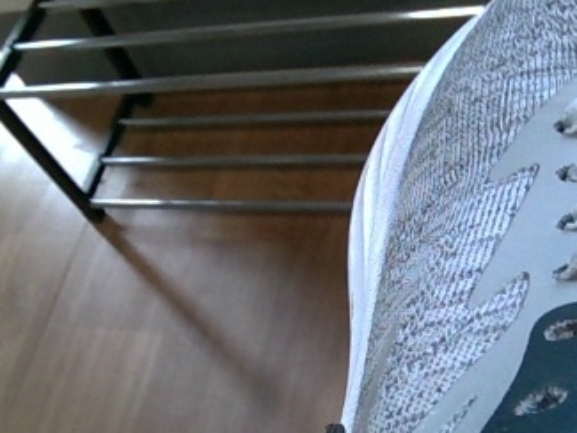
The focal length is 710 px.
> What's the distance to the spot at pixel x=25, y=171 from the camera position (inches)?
Depth: 37.1 inches.
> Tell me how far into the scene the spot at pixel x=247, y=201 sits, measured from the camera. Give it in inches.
I'd say 30.0 inches.
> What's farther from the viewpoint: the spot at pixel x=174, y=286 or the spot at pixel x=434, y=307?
The spot at pixel x=174, y=286.
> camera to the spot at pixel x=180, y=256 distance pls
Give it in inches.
Somewhere near 30.3 inches.
